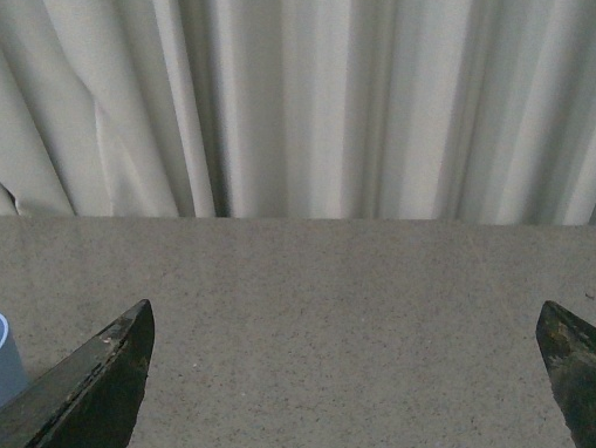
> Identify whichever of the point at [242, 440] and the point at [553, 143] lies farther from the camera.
The point at [553, 143].
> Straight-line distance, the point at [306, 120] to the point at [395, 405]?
~38.9 centimetres.
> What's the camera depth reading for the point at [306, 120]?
~64.4 centimetres.
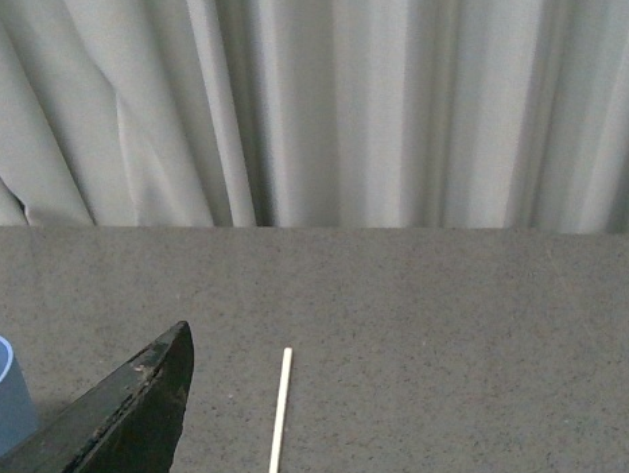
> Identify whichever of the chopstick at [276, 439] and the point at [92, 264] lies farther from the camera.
The point at [92, 264].
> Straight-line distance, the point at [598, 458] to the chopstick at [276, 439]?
~24.0 centimetres.
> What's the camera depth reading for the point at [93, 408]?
~7.7 centimetres.
